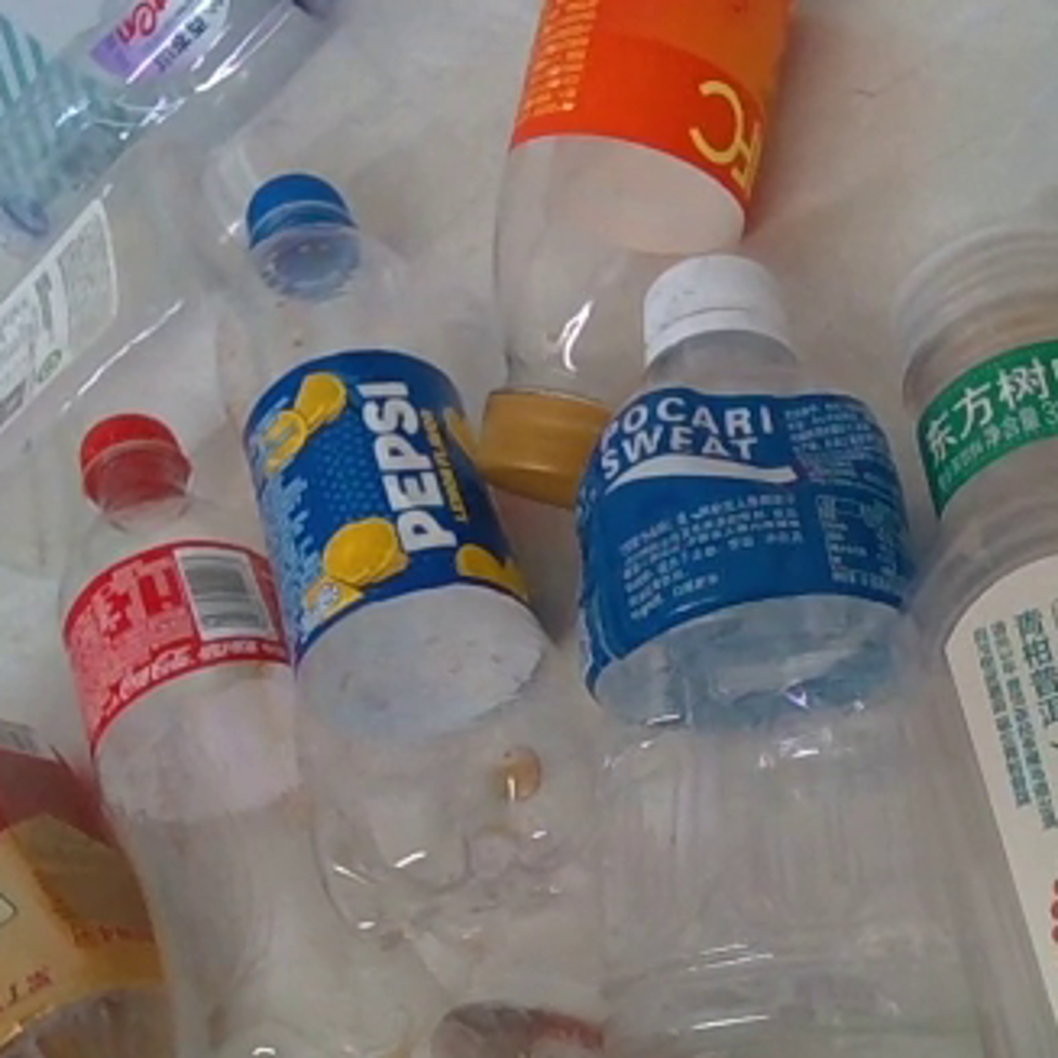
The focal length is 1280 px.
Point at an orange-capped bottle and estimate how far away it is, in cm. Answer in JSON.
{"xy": [651, 72], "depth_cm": 27.4}
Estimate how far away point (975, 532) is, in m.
0.197
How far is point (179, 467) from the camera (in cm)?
39.6
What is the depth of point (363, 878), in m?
0.288
